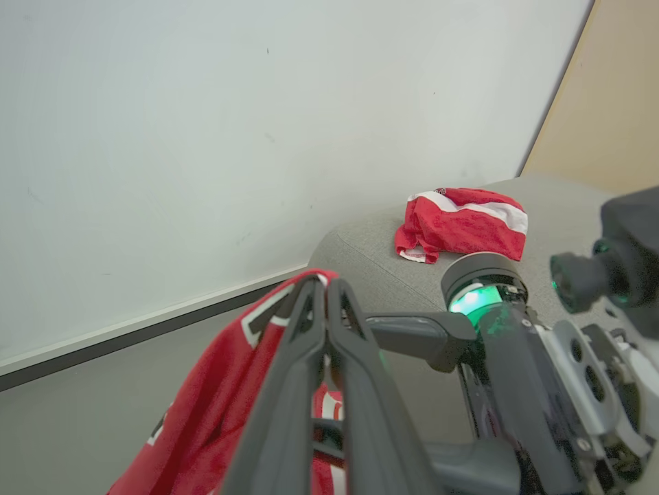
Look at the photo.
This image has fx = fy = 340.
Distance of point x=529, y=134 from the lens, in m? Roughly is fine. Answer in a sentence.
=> The distance between the camera and point x=529, y=134 comes out to 1.51 metres.
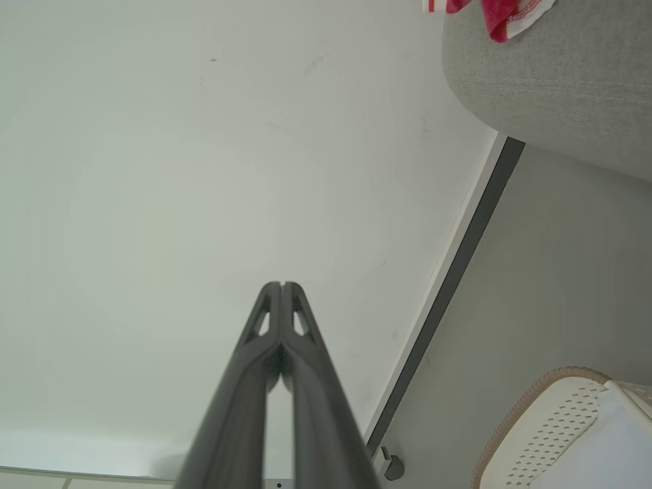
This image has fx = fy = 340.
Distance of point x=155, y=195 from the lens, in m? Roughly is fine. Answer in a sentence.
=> The distance between the camera and point x=155, y=195 comes out to 0.60 metres.
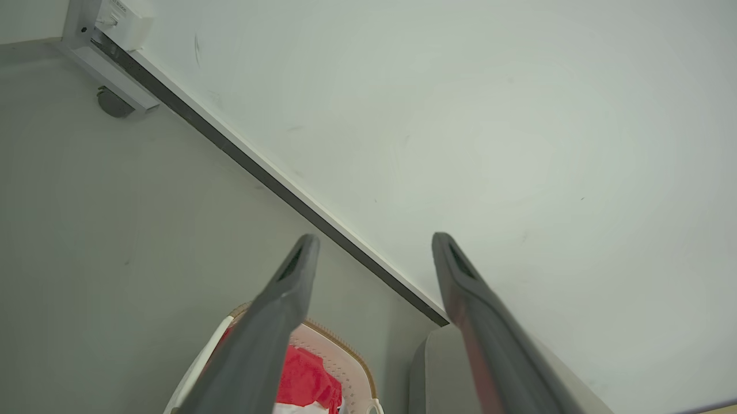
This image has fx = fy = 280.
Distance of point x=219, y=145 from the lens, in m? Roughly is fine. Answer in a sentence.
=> The distance between the camera and point x=219, y=145 comes out to 0.71 metres.
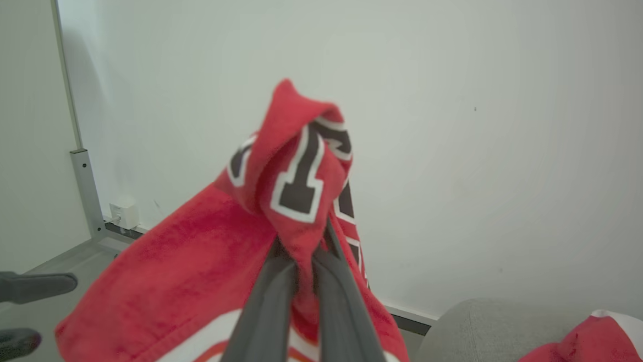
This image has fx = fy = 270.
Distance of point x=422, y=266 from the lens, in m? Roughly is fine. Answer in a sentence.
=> The distance between the camera and point x=422, y=266 comes out to 0.65 metres.
